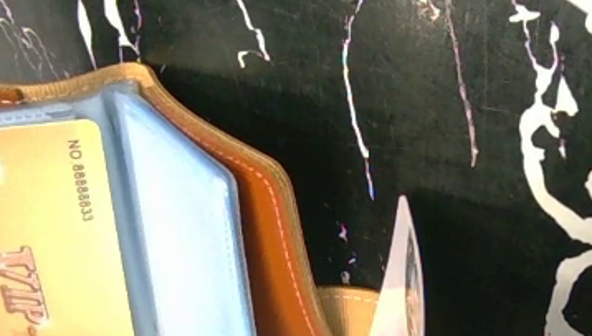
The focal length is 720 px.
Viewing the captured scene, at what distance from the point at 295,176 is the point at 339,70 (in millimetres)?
33

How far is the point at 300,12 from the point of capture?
158 mm

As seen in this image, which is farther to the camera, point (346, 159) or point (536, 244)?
point (346, 159)

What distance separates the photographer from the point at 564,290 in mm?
137

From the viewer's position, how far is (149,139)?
0.176m

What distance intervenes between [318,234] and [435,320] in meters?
0.037

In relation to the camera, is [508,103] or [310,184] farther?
[310,184]

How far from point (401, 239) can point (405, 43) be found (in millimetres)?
42

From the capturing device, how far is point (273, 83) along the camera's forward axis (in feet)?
0.565

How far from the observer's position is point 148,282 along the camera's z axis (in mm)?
205

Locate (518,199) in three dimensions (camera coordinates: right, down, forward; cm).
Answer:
(4.4, 0.6, 13.7)

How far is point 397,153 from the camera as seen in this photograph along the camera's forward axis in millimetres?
154

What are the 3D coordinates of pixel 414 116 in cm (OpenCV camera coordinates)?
(2.4, -1.0, 14.7)

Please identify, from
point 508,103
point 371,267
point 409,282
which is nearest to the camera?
point 508,103

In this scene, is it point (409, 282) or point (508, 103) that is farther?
point (409, 282)

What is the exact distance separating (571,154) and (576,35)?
21 mm

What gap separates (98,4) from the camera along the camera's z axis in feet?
0.675

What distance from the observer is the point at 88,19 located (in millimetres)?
212

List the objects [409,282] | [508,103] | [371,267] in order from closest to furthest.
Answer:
[508,103]
[409,282]
[371,267]

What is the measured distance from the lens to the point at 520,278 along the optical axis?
0.472 feet

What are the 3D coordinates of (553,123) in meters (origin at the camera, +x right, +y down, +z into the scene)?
(0.046, -0.008, 0.126)
